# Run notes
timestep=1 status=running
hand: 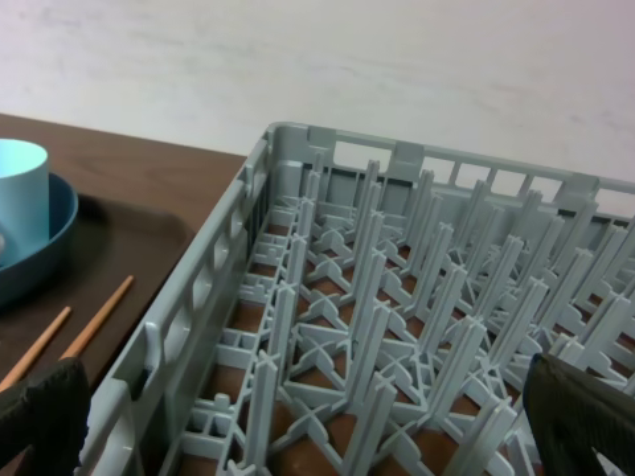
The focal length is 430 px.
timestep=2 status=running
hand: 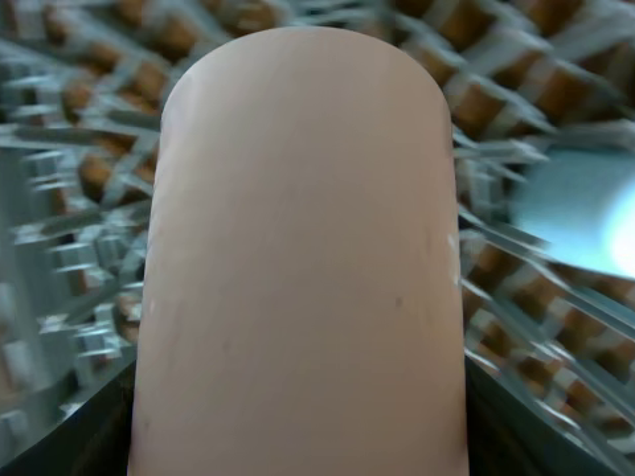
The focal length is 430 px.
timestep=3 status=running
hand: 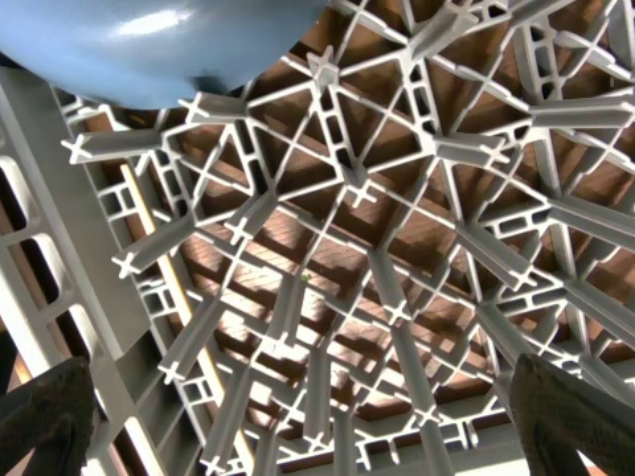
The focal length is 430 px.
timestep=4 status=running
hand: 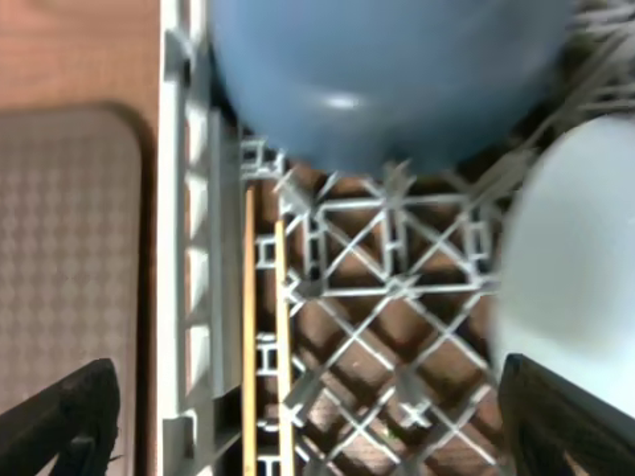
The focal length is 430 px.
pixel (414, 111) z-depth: 19.4 centimeters
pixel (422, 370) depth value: 26.4 centimeters
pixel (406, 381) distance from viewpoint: 25.6 centimeters
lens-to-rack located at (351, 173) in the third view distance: 23.5 centimeters
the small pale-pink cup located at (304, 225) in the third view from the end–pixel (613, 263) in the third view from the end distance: 19.7 centimeters
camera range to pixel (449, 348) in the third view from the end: 8.3 centimeters
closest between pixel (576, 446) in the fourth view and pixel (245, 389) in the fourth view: pixel (576, 446) in the fourth view
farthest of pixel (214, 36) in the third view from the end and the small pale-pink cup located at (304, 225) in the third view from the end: pixel (214, 36) in the third view from the end
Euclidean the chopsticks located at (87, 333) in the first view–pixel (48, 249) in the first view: 6.9 centimeters
